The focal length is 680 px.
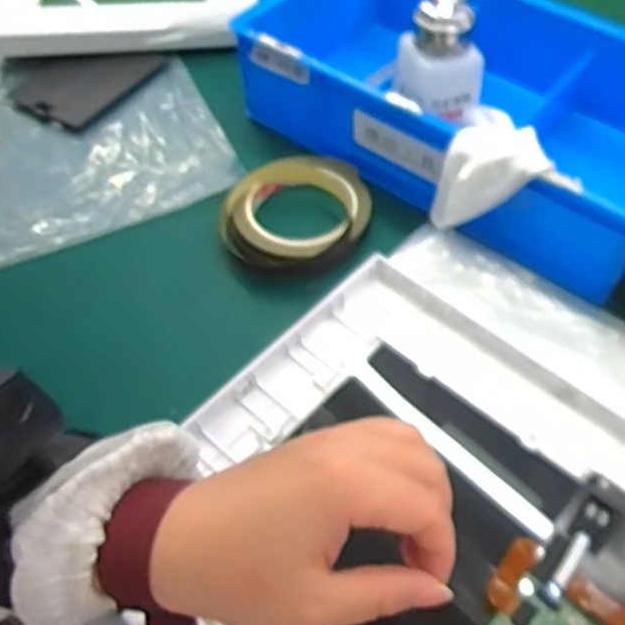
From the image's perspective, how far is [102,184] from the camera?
1.760 ft

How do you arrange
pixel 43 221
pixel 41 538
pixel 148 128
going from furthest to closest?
1. pixel 148 128
2. pixel 43 221
3. pixel 41 538

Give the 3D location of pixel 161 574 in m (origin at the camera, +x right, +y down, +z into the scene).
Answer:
(-0.049, 0.086, 0.230)

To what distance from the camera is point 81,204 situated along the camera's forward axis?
0.523m

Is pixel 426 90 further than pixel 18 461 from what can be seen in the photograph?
Yes

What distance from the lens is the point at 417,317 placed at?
1.420ft

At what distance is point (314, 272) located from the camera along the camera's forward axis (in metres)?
0.470

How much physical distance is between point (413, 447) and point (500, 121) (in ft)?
0.891

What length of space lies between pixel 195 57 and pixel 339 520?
0.518 metres

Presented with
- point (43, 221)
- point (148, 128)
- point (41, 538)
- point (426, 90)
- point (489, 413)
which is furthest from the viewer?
point (148, 128)

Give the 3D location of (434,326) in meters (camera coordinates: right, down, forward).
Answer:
(0.078, 0.009, 0.428)

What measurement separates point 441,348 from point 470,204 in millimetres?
99

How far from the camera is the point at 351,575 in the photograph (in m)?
0.235

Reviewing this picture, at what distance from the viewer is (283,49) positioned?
0.503 m

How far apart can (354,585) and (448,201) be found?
28.2cm

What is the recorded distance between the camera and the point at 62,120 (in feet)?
1.930

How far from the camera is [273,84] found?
535 mm

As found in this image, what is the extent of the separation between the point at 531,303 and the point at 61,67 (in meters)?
0.470

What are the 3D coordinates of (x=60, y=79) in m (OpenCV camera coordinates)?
(-0.222, -0.208, 0.622)

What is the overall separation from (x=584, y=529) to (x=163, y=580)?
0.226 m

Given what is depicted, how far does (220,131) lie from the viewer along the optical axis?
572 mm

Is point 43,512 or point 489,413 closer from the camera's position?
point 43,512
